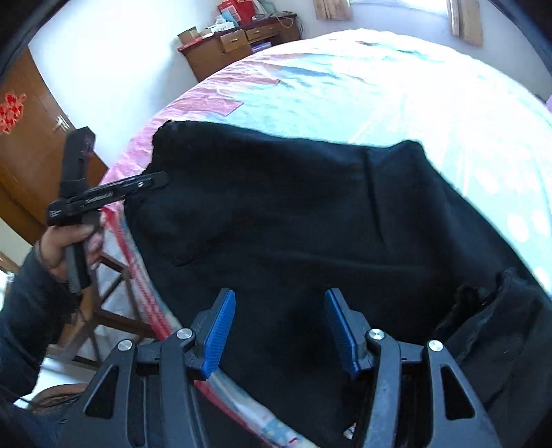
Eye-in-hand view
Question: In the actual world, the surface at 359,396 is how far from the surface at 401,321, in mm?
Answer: 55mm

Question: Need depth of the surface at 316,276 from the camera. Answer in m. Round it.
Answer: 0.14m

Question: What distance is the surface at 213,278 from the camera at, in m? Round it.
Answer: 0.16m

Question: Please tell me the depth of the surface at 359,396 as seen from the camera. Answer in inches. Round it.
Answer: 4in

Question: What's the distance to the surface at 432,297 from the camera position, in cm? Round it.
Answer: 11cm

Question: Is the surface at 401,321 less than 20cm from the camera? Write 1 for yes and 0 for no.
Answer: 1

